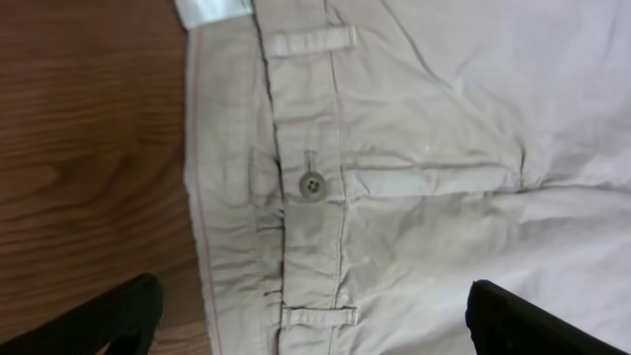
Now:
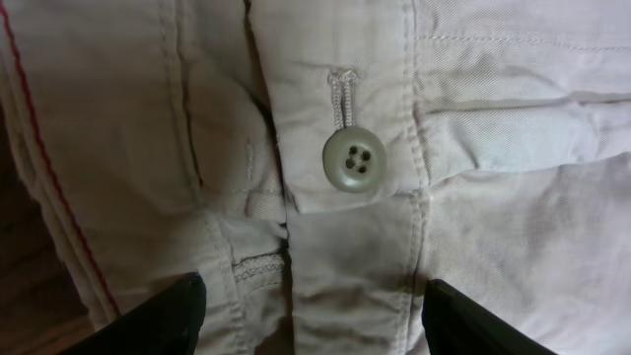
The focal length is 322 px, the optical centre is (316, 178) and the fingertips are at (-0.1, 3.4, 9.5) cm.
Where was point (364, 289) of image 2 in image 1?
[317, 247]
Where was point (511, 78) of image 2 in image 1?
[384, 156]
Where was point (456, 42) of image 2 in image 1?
[360, 141]
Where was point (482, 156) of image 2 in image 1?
[370, 188]
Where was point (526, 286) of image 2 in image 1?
[394, 251]
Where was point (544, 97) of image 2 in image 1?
[401, 164]
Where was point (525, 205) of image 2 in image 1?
[401, 214]
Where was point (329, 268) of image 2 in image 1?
[301, 234]
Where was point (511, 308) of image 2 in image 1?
[384, 261]
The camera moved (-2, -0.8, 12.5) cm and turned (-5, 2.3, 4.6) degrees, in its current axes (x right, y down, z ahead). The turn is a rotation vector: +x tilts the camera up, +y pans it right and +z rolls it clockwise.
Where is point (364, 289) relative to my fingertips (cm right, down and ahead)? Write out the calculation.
In image 1: (317, 247)
Lens distortion: small
With the camera's turn undone = (317, 247) rotated by (5, -2.3, -4.6) degrees = (308, 218)
Disparity in y = 218 - 289 = -71 px
Pixels from centre = 218 - 178 = 40 px
Depth = (focal length * move down - pixels from centre * move ahead) / disparity = (322 * (-0.8) - 40 * 12.5) / (-71) = (-257.6 - 500) / (-71) = -757.6 / (-71) = 10.7 cm
Right of the camera = (x - centre x) * depth / focal length = (364 - 316) * 10.7 / 322 = 1.6 cm
Down from the camera = (y - centre y) * depth / focal length = (289 - 178) * 10.7 / 322 = 3.7 cm
Offset = (right, down, depth) - fingertips = (1.6, 3.7, 10.7) - (-0.1, 3.4, 9.5) = (1.7, 0.3, 1.2) cm
Between the fingers? maybe
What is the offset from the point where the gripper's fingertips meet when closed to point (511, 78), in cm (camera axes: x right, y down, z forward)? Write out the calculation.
In image 1: (384, 156)
Lens distortion: small
With the camera's turn undone = (384, 156) rotated by (5, -2.3, -4.6) degrees = (368, 123)
Disparity in x = 368 - 511 = -143 px
Pixels from centre = 368 - 316 = 52 px
Depth = (focal length * move right - pixels from centre * move ahead) / disparity = (322 * (-2) - 52 * 12.5) / (-143) = (-644 - 650) / (-143) = -1294 / (-143) = 9.0 cm
Right of the camera = (x - centre x) * depth / focal length = (511 - 316) * 9.0 / 322 = 5.5 cm
Down from the camera = (y - centre y) * depth / focal length = (78 - 178) * 9.0 / 322 = -2.8 cm
Offset = (right, down, depth) - fingertips = (5.5, -2.8, 9.0) - (-0.1, 3.4, 9.5) = (5.6, -6.2, -0.5) cm
Between the fingers? no
